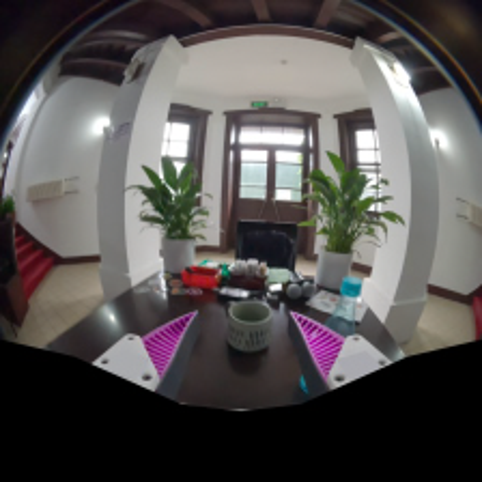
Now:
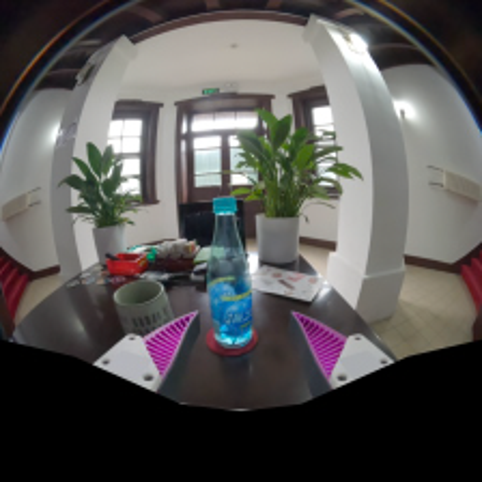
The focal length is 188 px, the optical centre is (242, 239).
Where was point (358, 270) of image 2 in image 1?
[387, 297]
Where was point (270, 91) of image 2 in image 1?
[316, 110]
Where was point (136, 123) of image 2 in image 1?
[184, 128]
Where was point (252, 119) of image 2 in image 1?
[299, 136]
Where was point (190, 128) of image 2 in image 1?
[238, 139]
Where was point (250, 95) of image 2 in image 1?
[298, 112]
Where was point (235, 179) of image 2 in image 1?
[279, 194]
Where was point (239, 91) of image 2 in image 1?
[287, 107]
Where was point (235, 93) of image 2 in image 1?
[283, 109]
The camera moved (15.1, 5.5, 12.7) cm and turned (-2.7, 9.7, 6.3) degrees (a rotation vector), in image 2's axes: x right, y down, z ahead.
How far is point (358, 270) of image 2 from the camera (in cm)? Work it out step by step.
Same point in image 1: (387, 297)
Lens distortion: too large to triangulate
Depth ≈ 110.9 cm
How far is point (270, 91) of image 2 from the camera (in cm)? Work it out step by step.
Same point in image 1: (316, 110)
Lens distortion: too large to triangulate
Depth ≈ 278.1 cm
